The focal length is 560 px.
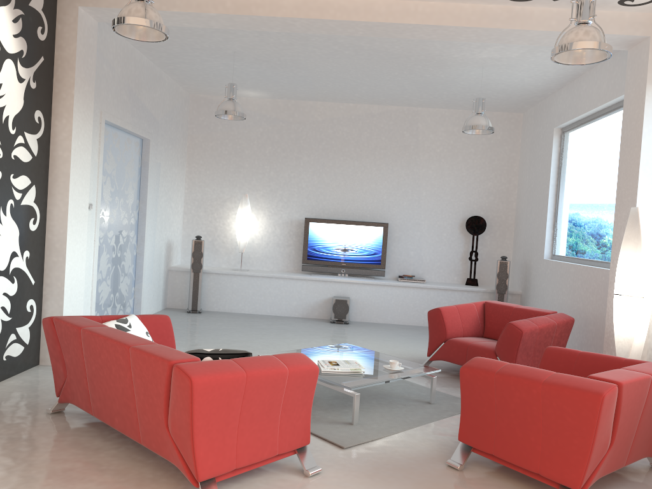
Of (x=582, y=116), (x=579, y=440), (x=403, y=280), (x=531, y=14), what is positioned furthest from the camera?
(x=403, y=280)

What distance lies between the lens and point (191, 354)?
125 inches

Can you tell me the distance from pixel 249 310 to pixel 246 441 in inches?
232

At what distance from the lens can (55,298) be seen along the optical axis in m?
5.22

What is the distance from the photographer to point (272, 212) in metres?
9.43

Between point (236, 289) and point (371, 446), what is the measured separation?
5.41 meters

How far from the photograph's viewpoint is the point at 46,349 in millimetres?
5233

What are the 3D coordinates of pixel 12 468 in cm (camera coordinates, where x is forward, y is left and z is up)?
(314, 174, -125)

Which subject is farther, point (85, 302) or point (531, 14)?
point (85, 302)

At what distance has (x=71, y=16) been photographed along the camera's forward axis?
202 inches

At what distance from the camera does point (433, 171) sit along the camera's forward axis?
30.5 feet

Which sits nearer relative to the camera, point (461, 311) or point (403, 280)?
point (461, 311)

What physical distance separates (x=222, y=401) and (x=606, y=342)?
4.07 m

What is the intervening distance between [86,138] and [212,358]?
3269 millimetres

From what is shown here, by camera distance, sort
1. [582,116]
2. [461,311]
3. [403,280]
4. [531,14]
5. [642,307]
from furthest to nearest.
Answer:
[403,280], [582,116], [461,311], [531,14], [642,307]

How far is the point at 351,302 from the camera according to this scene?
8.82m

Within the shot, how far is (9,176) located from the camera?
15.1 feet

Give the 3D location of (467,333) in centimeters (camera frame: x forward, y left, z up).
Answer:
(601, -150, -95)

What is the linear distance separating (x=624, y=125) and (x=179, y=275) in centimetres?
647

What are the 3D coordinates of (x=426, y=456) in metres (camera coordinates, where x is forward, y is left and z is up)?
(3.69, -0.66, -1.39)

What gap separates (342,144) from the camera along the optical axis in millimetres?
9352

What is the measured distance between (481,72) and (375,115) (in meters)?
2.51

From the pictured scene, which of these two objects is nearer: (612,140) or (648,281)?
(648,281)
